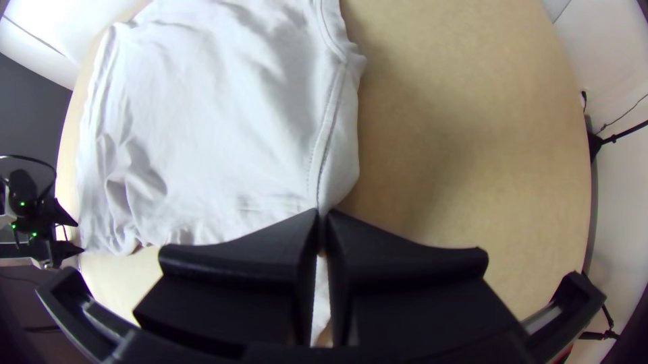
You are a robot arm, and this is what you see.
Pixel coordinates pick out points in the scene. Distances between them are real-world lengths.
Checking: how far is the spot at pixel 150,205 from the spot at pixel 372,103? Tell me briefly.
About 245 mm, straight-line.
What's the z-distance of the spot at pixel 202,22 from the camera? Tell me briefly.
The camera is 268 mm from the spot at pixel 202,22.
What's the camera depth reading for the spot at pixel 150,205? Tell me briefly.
Roughly 188 mm.
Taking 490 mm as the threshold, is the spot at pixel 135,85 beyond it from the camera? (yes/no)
no
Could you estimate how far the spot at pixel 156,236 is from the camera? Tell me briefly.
It's 173 mm away.
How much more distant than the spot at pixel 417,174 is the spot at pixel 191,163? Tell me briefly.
38 mm.
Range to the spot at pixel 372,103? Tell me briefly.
Its depth is about 201 mm.
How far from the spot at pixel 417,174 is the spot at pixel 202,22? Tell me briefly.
About 342 mm apart.
